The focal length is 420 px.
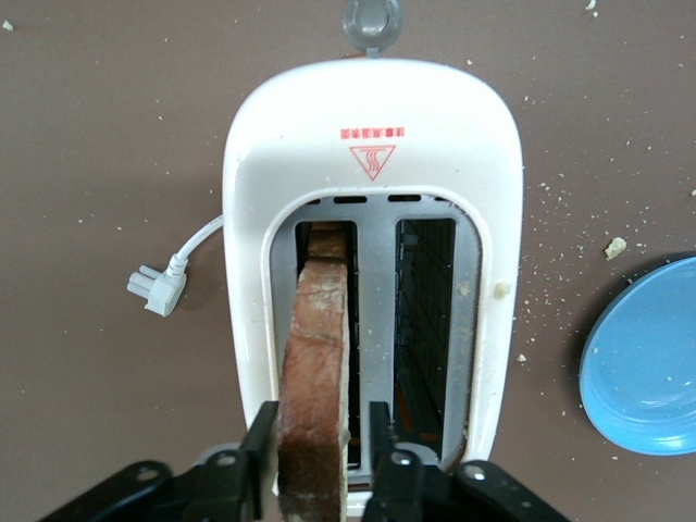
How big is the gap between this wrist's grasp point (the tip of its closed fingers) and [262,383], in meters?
0.04

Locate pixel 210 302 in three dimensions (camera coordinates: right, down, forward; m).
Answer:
(-0.117, 0.031, 0.348)

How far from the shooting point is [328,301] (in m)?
0.15

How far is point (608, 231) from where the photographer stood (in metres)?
0.35

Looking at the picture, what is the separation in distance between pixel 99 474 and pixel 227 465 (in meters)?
0.38

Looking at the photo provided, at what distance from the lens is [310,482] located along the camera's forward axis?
120mm

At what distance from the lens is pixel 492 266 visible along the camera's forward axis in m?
0.18

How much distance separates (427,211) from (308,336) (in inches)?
2.88

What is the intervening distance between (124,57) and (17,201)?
0.14 metres

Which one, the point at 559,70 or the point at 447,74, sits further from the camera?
the point at 559,70

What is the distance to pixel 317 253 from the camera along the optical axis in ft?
0.63

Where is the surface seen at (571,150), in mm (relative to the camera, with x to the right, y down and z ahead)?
(171, -90, 326)

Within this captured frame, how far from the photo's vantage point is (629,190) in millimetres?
338

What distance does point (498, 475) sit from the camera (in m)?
0.11

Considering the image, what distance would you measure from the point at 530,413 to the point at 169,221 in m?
0.37

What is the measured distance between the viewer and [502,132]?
166 mm

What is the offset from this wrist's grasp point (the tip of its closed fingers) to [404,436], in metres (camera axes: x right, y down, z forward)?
(0.037, 0.026, 0.052)

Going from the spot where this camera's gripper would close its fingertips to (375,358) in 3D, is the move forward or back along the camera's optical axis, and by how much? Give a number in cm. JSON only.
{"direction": "forward", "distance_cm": 3.2}

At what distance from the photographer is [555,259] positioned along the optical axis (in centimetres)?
35.3

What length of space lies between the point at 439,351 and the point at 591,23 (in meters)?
0.27

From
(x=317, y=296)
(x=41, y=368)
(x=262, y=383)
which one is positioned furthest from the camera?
(x=41, y=368)

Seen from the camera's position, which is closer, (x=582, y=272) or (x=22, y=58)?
(x=22, y=58)

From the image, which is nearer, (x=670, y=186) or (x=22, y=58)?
(x=22, y=58)

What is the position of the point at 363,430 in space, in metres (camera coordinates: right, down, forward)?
(0.006, 0.081, 0.208)

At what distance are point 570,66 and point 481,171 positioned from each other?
0.21m

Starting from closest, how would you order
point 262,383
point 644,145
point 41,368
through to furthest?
point 262,383 → point 644,145 → point 41,368

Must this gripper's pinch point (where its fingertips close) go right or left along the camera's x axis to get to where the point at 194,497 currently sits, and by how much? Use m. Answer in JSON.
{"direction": "left", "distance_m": 0.027}
